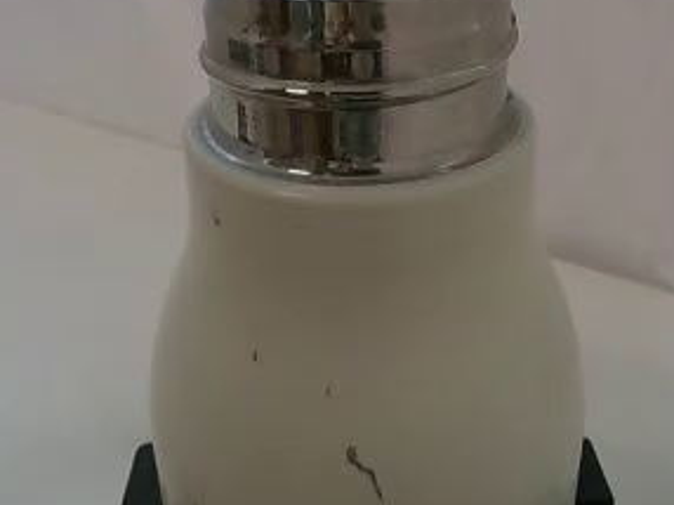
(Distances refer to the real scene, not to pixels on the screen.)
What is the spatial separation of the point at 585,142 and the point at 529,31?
0.06 meters

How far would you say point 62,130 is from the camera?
63.3 centimetres

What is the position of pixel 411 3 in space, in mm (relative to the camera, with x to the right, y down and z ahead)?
(9, -30, 109)

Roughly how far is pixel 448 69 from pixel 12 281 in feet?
1.35

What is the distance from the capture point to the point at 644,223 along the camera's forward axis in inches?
17.25

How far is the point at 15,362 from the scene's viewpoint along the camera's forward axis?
0.43 metres

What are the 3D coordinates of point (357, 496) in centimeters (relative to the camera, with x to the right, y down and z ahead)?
(0.3, 3.3, 13.0)

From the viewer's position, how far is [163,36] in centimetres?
54.4

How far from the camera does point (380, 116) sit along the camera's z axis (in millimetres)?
113

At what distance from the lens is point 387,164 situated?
0.12m

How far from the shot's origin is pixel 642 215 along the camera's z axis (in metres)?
0.44

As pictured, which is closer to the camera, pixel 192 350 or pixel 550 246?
pixel 192 350

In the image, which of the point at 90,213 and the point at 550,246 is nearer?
the point at 550,246

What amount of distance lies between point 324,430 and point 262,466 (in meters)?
0.01

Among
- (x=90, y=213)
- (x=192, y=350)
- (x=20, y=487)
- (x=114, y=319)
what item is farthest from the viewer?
(x=90, y=213)

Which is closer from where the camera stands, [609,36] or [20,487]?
[20,487]

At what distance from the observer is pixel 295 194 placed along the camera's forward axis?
11.6 centimetres

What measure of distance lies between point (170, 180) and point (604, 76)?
27.3cm

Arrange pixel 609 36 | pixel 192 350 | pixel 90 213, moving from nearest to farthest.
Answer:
pixel 192 350
pixel 609 36
pixel 90 213

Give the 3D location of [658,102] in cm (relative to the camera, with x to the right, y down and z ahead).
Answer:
(14.1, -6.6, 40.2)

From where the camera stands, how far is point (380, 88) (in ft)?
0.37
